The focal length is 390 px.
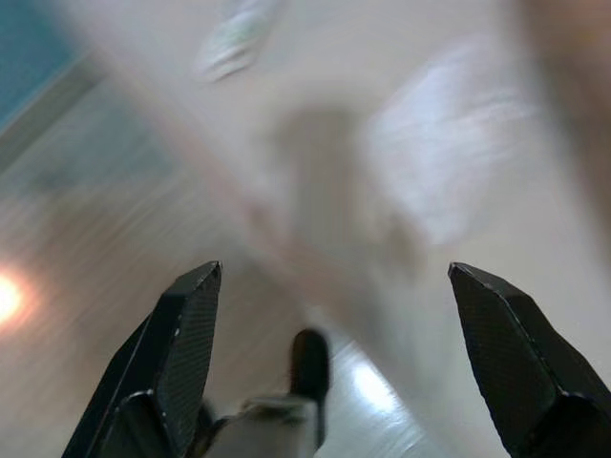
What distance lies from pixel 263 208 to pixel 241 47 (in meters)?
0.098

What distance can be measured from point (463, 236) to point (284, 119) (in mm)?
112

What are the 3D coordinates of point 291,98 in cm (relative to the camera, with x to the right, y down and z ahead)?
(-0.7, -7.1, 21.5)

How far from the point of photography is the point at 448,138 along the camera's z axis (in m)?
0.192

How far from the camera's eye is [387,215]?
0.193 meters

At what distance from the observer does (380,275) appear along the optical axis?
0.622 ft

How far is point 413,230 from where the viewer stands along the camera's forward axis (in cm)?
18.9

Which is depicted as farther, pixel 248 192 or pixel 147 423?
pixel 248 192

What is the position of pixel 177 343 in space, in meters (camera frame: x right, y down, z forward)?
(-0.025, 0.023, 0.076)

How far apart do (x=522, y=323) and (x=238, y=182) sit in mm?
167

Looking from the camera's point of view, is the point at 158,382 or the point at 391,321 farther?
the point at 391,321

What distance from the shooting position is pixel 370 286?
0.190 meters

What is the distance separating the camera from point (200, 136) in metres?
0.224

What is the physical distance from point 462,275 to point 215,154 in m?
0.159

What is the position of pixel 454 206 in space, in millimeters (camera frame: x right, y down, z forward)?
(73, -9, 187)

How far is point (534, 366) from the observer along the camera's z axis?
71 mm

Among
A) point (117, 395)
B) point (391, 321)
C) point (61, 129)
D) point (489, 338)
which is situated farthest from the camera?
point (61, 129)

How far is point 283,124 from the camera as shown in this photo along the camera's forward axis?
214 millimetres

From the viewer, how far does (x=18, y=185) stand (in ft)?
3.107

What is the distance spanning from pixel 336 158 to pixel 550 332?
143 millimetres

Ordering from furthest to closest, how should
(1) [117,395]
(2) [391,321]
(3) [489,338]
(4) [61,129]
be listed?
(4) [61,129], (2) [391,321], (3) [489,338], (1) [117,395]

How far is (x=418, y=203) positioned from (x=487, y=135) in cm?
4.8

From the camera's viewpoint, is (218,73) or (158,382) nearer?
(158,382)
